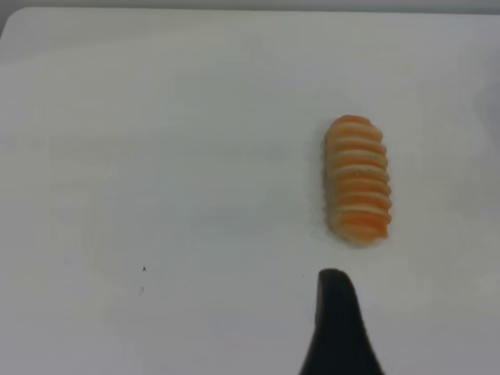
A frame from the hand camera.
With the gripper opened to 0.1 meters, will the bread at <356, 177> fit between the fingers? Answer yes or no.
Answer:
yes
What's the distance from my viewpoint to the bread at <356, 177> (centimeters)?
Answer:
47.6 centimeters
